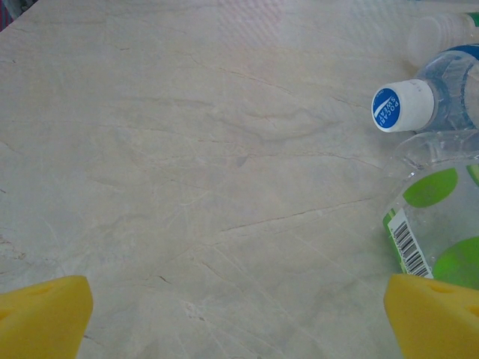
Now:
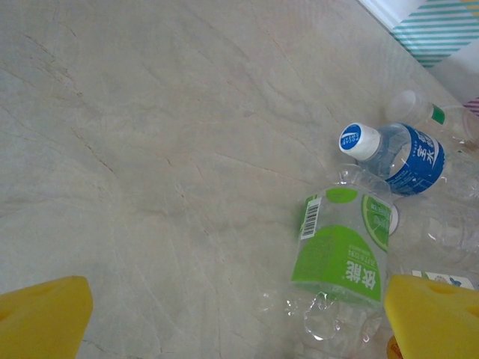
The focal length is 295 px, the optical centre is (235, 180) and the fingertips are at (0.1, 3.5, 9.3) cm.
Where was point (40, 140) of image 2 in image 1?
out of view
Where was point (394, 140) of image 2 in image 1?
[449, 79]
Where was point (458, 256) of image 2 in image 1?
out of view
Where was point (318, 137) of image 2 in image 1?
[346, 135]
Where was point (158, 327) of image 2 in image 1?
out of view
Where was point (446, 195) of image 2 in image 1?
out of view
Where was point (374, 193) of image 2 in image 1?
[477, 155]
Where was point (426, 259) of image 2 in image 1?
out of view
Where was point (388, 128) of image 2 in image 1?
[430, 68]
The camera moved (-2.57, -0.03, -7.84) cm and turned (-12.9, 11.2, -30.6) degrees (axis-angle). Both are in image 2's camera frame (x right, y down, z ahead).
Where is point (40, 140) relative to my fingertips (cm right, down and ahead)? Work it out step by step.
In image 1: out of view, so can't triangulate
Estimated depth ≈ 18.5 cm
Right of the camera ≈ -12.4 cm
Down from the camera ≈ -2.5 cm
Offset = (right, down, depth) - fingertips = (-12.4, -2.5, 18.5) - (0.1, 3.5, 9.3) = (-12.5, -6.0, 9.2) cm
Would closing now pinch that exact spot? no
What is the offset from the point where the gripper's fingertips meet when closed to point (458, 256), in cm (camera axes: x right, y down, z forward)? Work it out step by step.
In image 1: out of view, so can't triangulate
Estimated depth ≈ 26.1 cm
Right of the camera ≈ 20.0 cm
Down from the camera ≈ 6.9 cm
Offset = (right, down, depth) - fingertips = (20.0, 6.9, 26.1) - (0.1, 3.5, 9.3) = (19.9, 3.4, 16.8) cm
Would closing now pinch that exact spot? no
